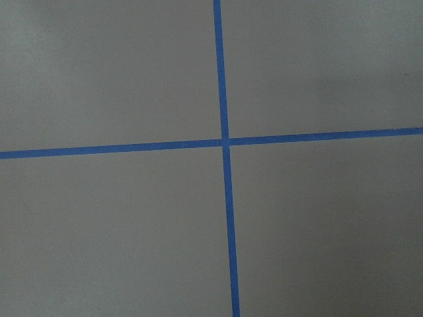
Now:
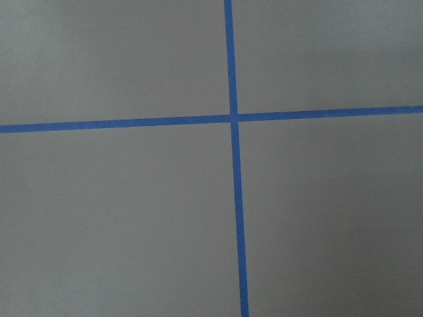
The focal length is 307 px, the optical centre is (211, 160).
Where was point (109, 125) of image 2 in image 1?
[107, 150]
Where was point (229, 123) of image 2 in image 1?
[220, 147]
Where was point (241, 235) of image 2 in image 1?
[233, 254]
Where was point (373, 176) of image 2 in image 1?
[359, 196]
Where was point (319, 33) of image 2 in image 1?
[305, 61]
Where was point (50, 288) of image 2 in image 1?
[50, 307]
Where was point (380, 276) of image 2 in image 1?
[367, 292]
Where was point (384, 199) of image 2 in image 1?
[370, 218]
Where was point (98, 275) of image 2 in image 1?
[97, 294]
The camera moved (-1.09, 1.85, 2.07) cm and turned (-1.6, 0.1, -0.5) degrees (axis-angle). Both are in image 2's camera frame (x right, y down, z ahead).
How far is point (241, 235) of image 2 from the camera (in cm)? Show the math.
Same point in image 1: (233, 254)
Lens distortion: small
With the camera's turn undone = (233, 254) rotated by (1.6, -0.1, 0.5) degrees = (232, 245)
Disparity in y = 245 - 235 = 10 px
Pixels from centre = 245 - 160 = 85 px
Depth = (focal length * move down - pixels from centre * move ahead) / disparity = (307 * 1.85 - 85 * 2.07) / 10 = (567.95 - 175.95) / 10 = 392 / 10 = 39.2 cm
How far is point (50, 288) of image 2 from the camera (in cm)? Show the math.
Same point in image 1: (50, 307)
Lens distortion: small
With the camera's turn undone = (50, 307) rotated by (1.6, -0.1, 0.5) degrees = (50, 295)
Disparity in y = 295 - 288 = 7 px, too small to triangulate
Depth: about 38.8 cm
